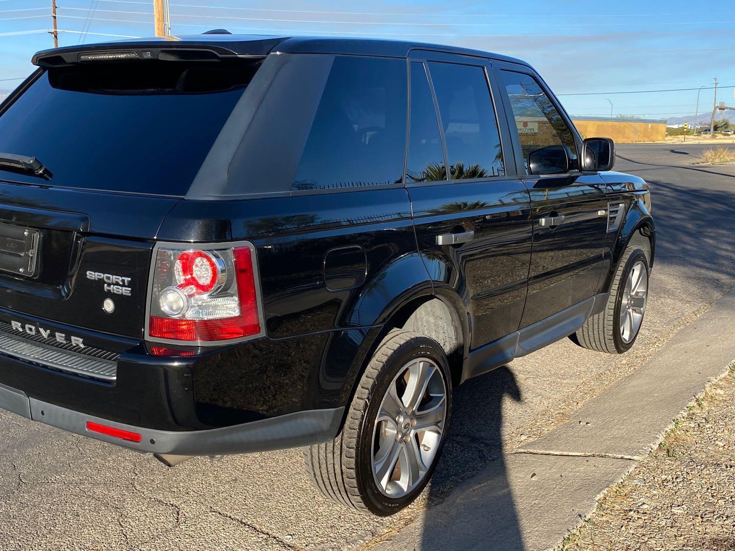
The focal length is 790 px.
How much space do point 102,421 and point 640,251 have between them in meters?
4.37

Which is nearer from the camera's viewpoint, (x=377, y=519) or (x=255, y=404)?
(x=255, y=404)

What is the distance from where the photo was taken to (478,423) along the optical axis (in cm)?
450

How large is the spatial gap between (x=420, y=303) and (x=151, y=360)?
130 cm

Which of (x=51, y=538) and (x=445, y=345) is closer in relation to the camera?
(x=51, y=538)

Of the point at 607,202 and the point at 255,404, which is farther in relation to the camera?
the point at 607,202

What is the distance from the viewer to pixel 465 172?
3.92m

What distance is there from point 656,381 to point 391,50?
2.91m

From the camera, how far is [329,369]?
293cm

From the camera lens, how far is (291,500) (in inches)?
139

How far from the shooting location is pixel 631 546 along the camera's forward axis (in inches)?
121

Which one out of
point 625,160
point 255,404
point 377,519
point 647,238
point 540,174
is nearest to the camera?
point 255,404

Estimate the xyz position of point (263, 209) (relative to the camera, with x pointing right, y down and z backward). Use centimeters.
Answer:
(-36, -23, -271)

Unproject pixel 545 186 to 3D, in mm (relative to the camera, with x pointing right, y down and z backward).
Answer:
(1007, -500, -4522)

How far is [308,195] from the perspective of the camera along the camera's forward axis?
292 cm

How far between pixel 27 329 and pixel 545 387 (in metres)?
3.33

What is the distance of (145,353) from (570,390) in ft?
10.7

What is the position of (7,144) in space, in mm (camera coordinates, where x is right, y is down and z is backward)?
(-1557, -569, -3361)

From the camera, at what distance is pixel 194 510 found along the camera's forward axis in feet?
11.1

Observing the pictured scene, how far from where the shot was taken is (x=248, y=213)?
2656 mm

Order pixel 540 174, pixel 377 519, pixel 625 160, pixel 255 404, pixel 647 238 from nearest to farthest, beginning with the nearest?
pixel 255 404 → pixel 377 519 → pixel 540 174 → pixel 647 238 → pixel 625 160

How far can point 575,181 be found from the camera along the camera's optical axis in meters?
4.89

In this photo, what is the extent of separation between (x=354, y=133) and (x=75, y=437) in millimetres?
2240
